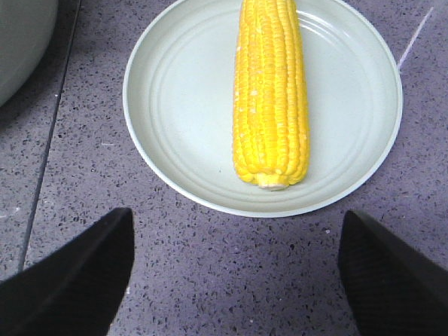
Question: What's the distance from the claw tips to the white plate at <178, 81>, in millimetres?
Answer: 189 millimetres.

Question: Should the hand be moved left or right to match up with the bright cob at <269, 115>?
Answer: Right.

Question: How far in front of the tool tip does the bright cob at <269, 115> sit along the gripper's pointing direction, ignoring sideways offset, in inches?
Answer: 4.6 inches.

